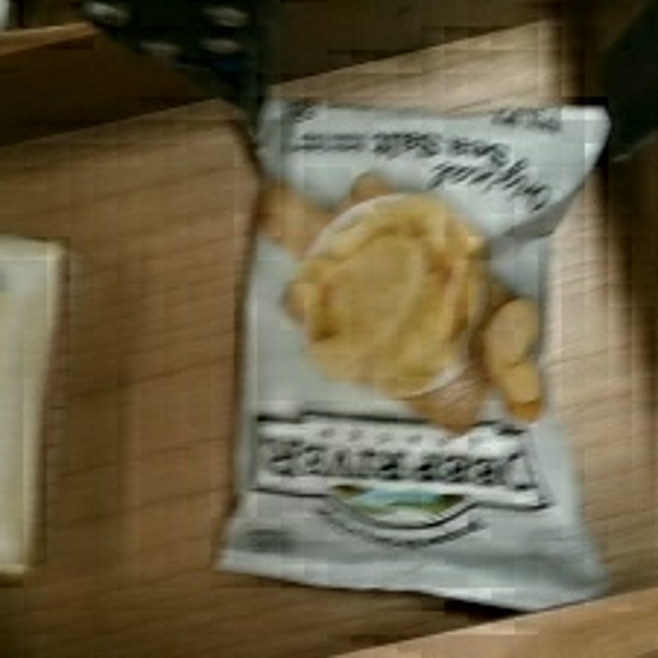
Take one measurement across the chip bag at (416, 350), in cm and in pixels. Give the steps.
Physical size ≈ 16.4 cm
Opposite edges: (411, 590), (421, 116)
Size in the image = √((421 - 411)² + (590 - 116)²) = 474 px
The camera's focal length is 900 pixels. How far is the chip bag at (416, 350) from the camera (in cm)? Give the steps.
Distance from the camera = focal length · physical size / size in the image = 900 · 16.4 / 474 = 31.1 cm
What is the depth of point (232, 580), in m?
0.342
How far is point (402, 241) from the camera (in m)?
0.305
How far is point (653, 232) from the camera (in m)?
0.331
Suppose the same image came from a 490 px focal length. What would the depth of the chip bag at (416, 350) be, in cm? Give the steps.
Distance from the camera = focal length · physical size / size in the image = 490 · 16.4 / 474 = 17.0 cm
